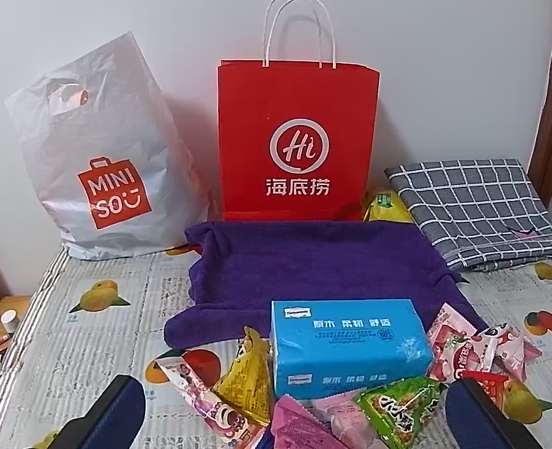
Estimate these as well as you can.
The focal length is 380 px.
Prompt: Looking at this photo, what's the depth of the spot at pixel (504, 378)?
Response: 324 millimeters

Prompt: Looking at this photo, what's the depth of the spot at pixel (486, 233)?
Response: 580 millimeters

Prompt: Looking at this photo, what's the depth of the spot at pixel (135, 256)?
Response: 555 millimeters

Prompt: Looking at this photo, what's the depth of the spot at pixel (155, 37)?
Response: 541 millimeters

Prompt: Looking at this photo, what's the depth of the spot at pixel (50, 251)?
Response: 698 millimeters

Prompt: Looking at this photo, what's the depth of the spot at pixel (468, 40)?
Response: 591 millimeters

